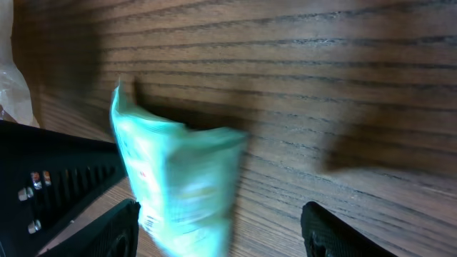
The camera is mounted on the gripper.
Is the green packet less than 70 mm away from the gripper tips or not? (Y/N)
Y
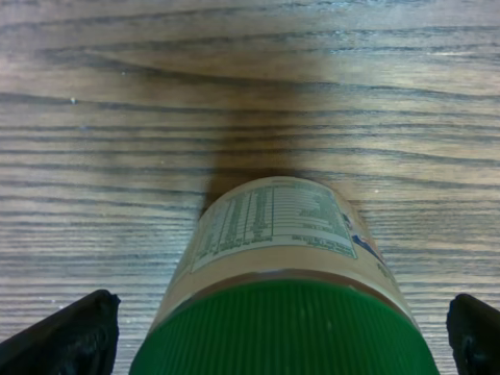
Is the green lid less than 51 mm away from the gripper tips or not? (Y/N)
Y
